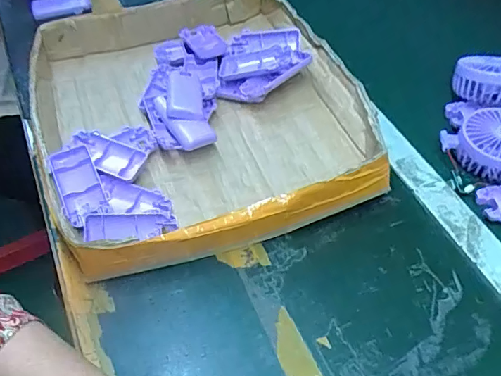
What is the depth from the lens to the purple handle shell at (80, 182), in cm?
50.7
